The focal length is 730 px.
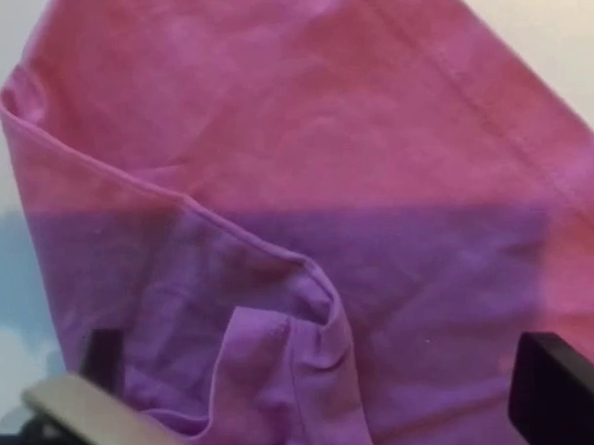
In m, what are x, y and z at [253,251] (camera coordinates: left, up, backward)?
(0.014, -0.009, -0.233)

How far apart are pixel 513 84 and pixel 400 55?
0.032 metres

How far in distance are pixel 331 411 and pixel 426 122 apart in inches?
3.78

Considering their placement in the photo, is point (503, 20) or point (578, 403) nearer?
point (578, 403)

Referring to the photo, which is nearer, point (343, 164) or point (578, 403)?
point (578, 403)

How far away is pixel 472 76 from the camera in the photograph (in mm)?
217

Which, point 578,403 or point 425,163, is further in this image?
point 425,163

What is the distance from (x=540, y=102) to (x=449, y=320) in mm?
68

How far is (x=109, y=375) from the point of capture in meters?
0.129

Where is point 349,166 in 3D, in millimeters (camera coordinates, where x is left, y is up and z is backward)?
(-15, 17, -227)

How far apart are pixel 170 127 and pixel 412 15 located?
3.11 inches

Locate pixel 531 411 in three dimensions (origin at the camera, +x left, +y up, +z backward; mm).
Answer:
(-49, -40, -162)

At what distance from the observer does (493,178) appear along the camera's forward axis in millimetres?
222

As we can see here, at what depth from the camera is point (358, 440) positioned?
0.241m

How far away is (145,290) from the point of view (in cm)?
24.3

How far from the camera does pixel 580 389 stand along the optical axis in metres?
0.145

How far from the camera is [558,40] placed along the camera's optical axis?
212mm

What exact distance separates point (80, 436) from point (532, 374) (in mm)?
100

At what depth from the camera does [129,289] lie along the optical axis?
0.243m

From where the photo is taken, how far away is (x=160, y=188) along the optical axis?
9.24 inches

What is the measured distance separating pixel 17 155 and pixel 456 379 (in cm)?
16.0
